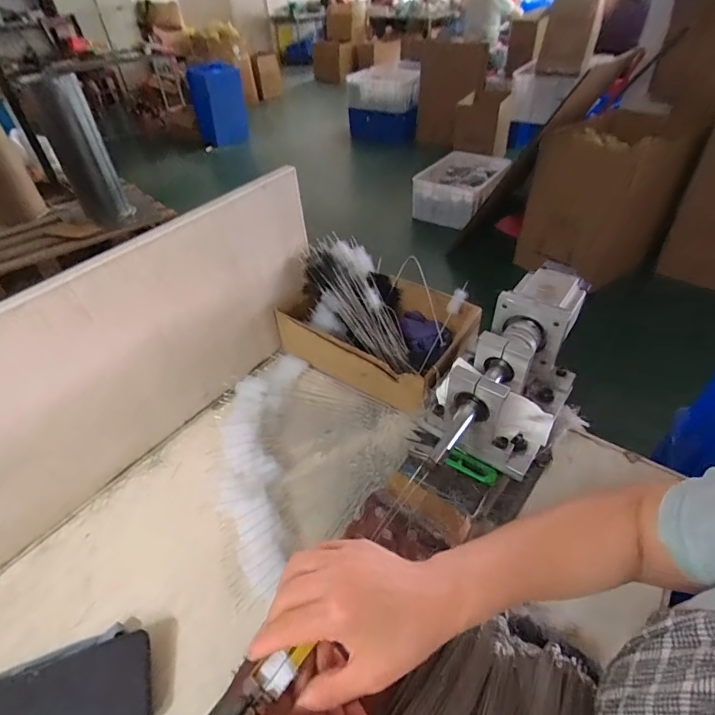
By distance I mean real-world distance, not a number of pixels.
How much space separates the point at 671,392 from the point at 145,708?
2064 mm

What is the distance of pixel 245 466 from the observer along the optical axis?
1.790 feet

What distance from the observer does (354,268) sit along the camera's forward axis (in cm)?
70.9

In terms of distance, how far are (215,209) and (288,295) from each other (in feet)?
0.66

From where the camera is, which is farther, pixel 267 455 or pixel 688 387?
pixel 688 387

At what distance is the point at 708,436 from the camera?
768mm

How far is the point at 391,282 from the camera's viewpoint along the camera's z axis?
28.98 inches

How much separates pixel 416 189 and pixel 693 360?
1.80 m

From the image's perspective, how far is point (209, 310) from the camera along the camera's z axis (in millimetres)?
621

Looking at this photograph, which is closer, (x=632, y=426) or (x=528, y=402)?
(x=528, y=402)

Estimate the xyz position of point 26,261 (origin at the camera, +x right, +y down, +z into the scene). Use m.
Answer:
(-1.780, -0.515, 2.276)

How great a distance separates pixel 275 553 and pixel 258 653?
0.19 meters

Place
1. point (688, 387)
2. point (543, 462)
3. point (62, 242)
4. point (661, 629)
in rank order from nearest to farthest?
1. point (661, 629)
2. point (543, 462)
3. point (688, 387)
4. point (62, 242)

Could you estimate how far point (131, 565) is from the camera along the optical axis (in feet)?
1.63

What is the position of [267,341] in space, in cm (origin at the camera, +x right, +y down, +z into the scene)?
(-15.8, -2.8, 73.8)

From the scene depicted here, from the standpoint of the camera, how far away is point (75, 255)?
2412 mm

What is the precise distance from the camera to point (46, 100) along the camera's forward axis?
6.991ft

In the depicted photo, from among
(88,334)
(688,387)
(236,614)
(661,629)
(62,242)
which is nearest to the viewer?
(661,629)

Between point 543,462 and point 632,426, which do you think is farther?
point 632,426

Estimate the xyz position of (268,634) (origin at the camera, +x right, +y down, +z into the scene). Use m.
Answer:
(-0.060, 0.186, 0.285)

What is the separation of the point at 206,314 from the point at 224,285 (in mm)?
51

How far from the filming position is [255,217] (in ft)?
2.02

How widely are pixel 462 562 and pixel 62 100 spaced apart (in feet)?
9.40
